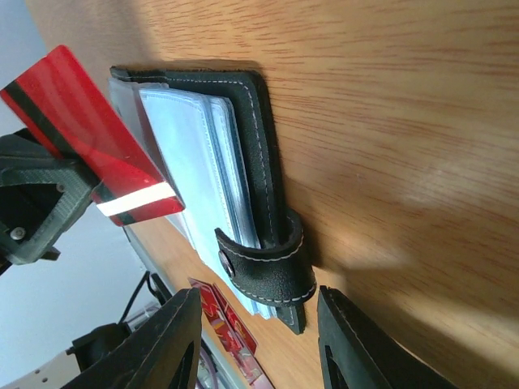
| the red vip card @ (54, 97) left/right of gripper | Left |
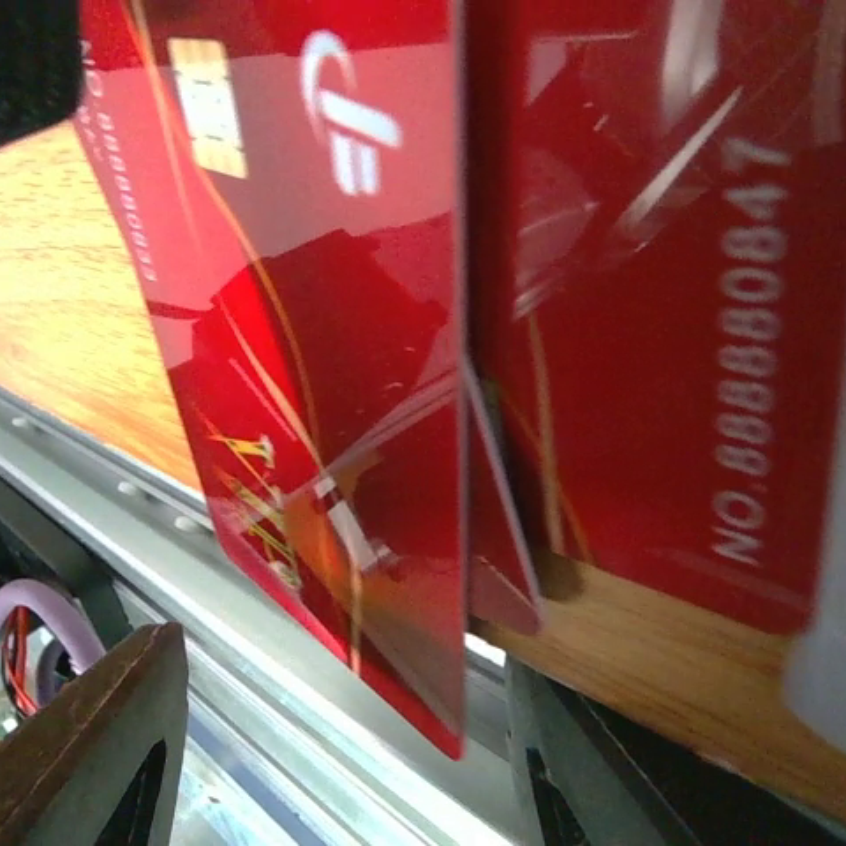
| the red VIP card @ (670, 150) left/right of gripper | Right |
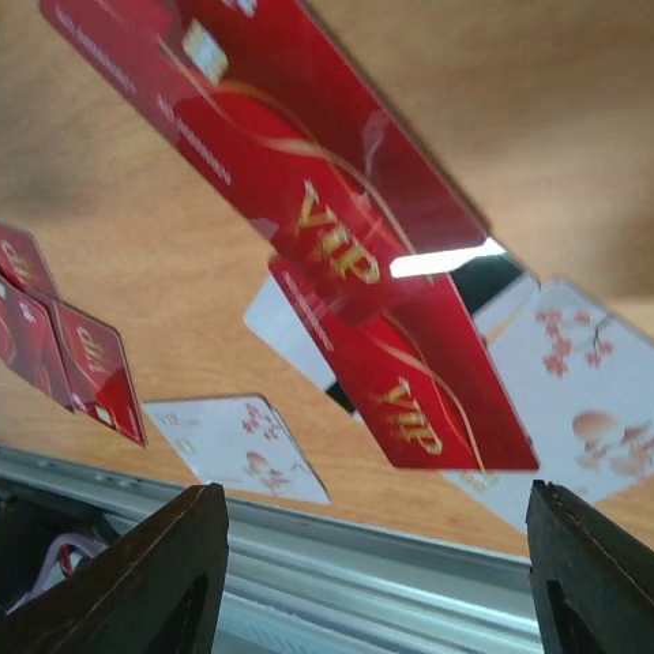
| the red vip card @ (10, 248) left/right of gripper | Left |
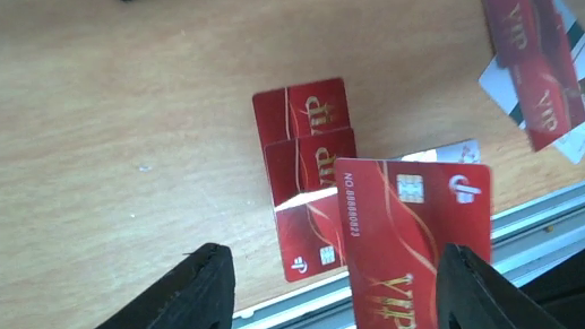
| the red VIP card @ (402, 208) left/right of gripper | Right |
